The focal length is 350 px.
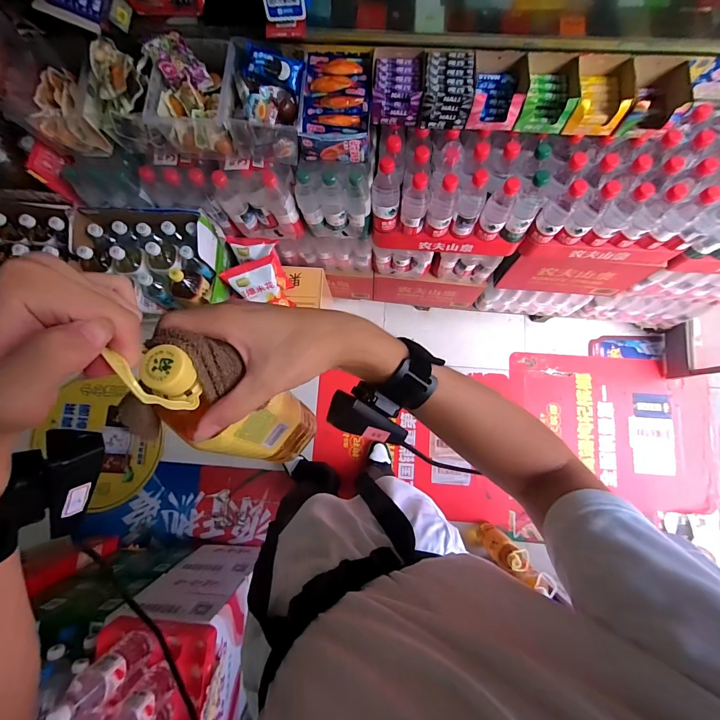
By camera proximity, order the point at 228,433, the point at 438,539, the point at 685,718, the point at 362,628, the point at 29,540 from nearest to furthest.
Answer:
the point at 685,718, the point at 228,433, the point at 362,628, the point at 438,539, the point at 29,540

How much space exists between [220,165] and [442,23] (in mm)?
599

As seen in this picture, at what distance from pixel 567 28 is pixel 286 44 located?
0.628m

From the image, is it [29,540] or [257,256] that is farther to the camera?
[29,540]

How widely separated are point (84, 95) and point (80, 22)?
12.8cm

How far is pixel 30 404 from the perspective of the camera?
0.478 feet

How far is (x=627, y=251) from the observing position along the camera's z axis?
0.907 metres

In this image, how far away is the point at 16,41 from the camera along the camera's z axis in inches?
29.42

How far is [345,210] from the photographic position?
88.1 centimetres

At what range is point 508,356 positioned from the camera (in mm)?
1496

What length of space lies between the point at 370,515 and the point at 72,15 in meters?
1.047

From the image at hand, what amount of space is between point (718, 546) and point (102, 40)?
2.372 metres

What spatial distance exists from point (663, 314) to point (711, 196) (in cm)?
69.0

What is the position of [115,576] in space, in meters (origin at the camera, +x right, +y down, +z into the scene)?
(-0.726, 0.643, 1.035)

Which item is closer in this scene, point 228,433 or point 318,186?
point 228,433

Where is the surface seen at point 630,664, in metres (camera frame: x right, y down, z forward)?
(0.137, 0.154, 0.175)

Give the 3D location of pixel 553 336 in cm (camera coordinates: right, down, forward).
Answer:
(82.1, -10.2, 147.8)

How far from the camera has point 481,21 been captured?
78.6 cm

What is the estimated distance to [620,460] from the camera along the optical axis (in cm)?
139.4

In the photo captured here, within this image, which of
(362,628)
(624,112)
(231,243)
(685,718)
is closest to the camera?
(685,718)

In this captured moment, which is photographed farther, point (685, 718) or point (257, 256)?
point (257, 256)

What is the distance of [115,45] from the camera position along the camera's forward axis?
2.355 ft

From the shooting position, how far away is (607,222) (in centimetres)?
83.4
